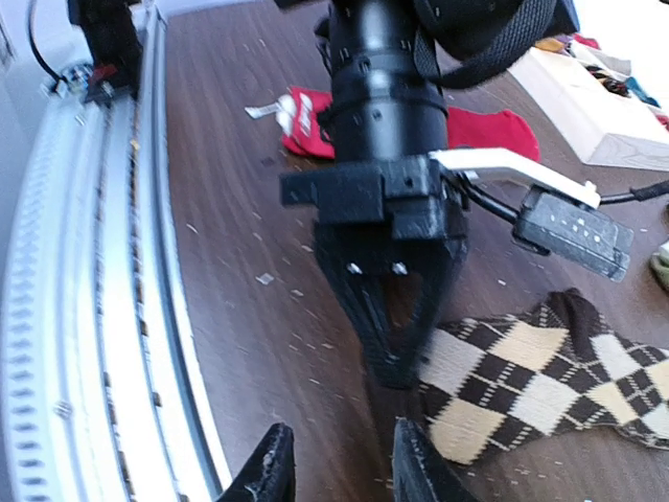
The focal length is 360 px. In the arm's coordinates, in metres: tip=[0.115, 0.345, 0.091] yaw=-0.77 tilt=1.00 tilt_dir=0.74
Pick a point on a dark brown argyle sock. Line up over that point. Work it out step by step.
Dark brown argyle sock: at (509, 381)
Spot straight below the gripper: (330, 448)
Error right in the image ≈ 0.102 m
Error up in the image ≈ 0.029 m
Image right, in the arm's axes = (cos(yaw), sin(yaw)) = (cos(-0.77), sin(-0.77)) = (0.718, -0.696)
Image up, in the arm's axes = (-sin(yaw), cos(yaw)) = (0.696, 0.718)
Move = error right * image right + error up * image up = 0.102 * (0.718, -0.696) + 0.029 * (0.696, 0.718) = (0.093, -0.050) m
New position = tip + move = (0.115, 0.345) + (0.093, -0.050) = (0.208, 0.295) m
Length of the move = sqrt(0.093^2 + (-0.050)^2) = 0.106 m
Lined up to begin with (within 0.02 m)? 0.106 >= 0.02, so no
